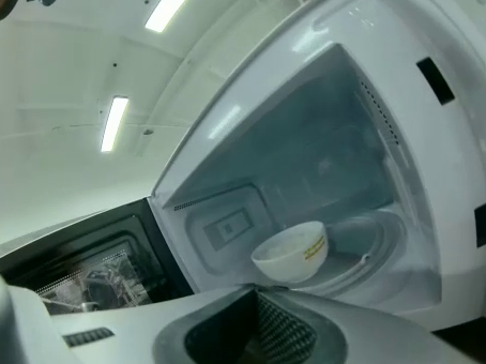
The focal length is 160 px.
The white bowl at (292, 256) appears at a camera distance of six inches.
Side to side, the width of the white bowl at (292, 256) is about three inches.
